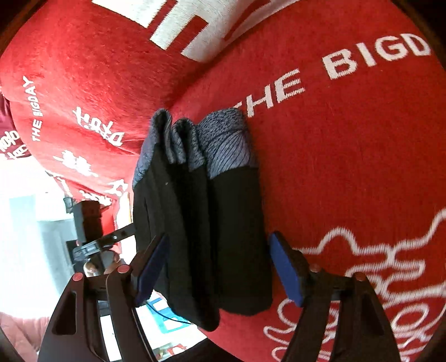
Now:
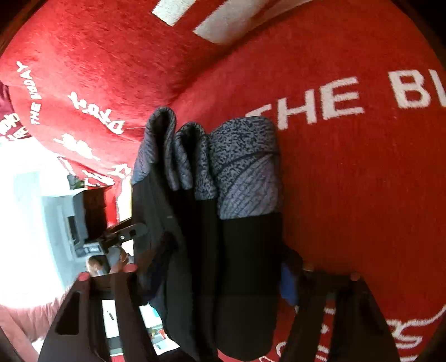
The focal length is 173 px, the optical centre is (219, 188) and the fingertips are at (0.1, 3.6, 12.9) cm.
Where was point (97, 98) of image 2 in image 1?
[101, 112]
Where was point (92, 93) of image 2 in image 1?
[96, 107]
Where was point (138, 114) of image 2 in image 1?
[136, 126]
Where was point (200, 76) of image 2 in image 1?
[186, 90]
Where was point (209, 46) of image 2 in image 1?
[193, 64]
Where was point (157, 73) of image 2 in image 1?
[153, 88]
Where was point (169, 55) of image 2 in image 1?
[163, 73]
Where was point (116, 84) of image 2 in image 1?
[119, 97]
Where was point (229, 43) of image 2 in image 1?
[208, 61]
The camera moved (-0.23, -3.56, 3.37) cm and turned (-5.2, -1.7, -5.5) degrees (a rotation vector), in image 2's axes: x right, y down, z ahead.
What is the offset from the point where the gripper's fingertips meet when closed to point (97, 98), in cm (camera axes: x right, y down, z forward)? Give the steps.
In image 1: (101, 112)
Lens distortion: too large to triangulate
Depth by eye ≈ 17.8 cm
Right of the camera ≈ -17.8 cm
Down from the camera ≈ -13.1 cm
From the fingertips = (right, down, depth) - fingertips = (-17.8, -13.1, 17.8) - (0.1, 3.6, 12.9) = (-17.9, -16.7, 4.9) cm
If I closed now, would that point be between the fingertips? no
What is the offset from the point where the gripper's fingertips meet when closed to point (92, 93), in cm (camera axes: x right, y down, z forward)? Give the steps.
In image 1: (96, 107)
Lens distortion: too large to triangulate
Depth by eye ≈ 16.6 cm
Right of the camera ≈ -18.3 cm
Down from the camera ≈ -13.6 cm
From the fingertips = (right, down, depth) - fingertips = (-18.3, -13.6, 16.6) - (0.1, 3.6, 12.9) = (-18.4, -17.2, 3.7) cm
If I closed now, would that point be between the fingertips? no
